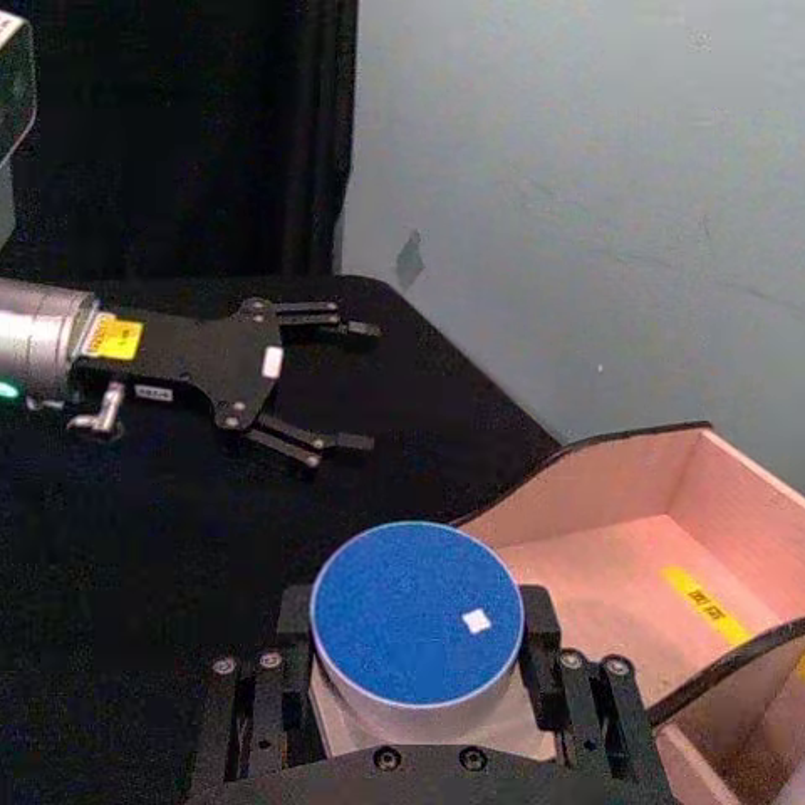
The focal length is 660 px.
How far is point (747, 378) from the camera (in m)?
0.402
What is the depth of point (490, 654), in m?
0.138
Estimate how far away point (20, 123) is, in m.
0.249
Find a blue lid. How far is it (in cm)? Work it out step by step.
Position in the image: (416, 607)
Edge pixels: (311, 613), (522, 613)
Apparent span = 522 - 311 = 211 px
True span ≈ 4.6 cm
Depth = focal length * true span / apparent span = 660 * 4.6 / 211 = 14.4 cm
